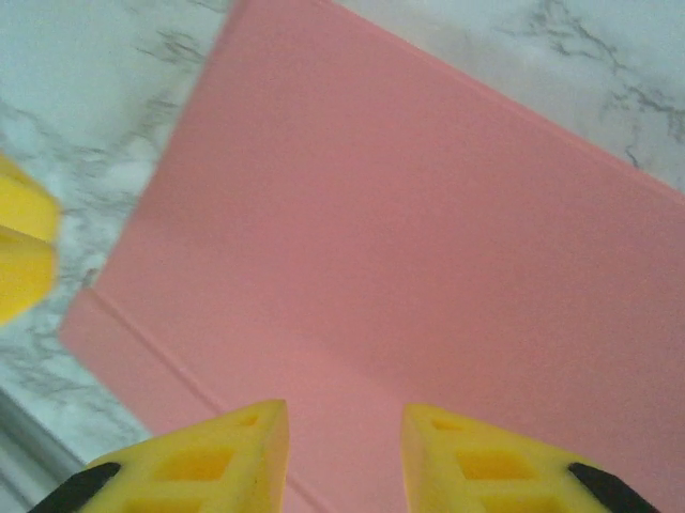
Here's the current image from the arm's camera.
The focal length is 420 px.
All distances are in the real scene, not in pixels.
The spot at [37, 250] lies at a distance from the spot at [15, 247] of about 0.2 in.
Out of the spot at [37, 250] and the spot at [353, 328], the one further from the camera is the spot at [353, 328].
Out of the spot at [617, 39] and the spot at [15, 247], closest to the camera is the spot at [15, 247].
Depth-wise, the spot at [47, 455] exceeds the spot at [300, 119] by 3.3 in.
